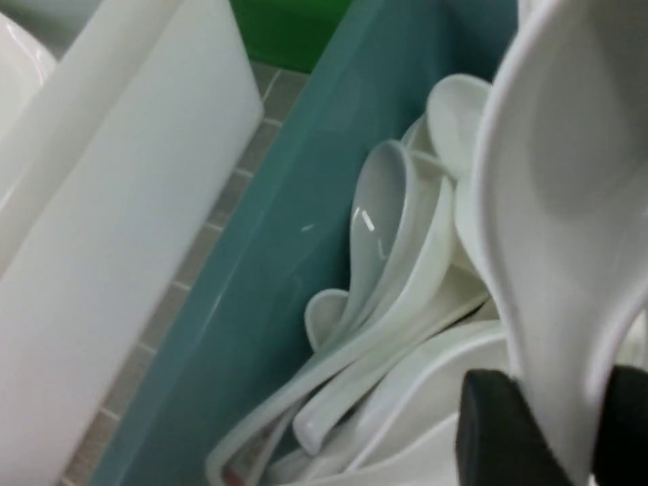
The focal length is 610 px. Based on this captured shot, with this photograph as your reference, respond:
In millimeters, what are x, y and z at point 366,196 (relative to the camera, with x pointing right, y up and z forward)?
(19, 21, 277)

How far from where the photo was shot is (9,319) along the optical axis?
9.19 inches

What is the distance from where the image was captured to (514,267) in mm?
107

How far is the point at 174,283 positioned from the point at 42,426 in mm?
95

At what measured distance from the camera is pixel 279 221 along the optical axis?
253 mm

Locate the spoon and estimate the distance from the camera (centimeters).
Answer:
[584, 168], 10.5 centimeters

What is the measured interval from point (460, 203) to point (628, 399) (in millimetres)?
152

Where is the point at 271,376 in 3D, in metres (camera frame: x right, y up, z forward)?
(-0.023, -0.058, 0.263)

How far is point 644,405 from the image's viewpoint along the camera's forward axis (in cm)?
9.4

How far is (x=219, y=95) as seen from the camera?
31.5 cm

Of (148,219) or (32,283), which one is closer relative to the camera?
(32,283)

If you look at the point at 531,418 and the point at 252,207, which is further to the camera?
the point at 252,207

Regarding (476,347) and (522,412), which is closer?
(522,412)

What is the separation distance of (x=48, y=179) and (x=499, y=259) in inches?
6.83

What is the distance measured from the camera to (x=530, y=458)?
0.082 m

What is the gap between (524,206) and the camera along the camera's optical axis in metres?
0.105

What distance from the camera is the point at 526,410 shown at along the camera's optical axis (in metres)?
0.093
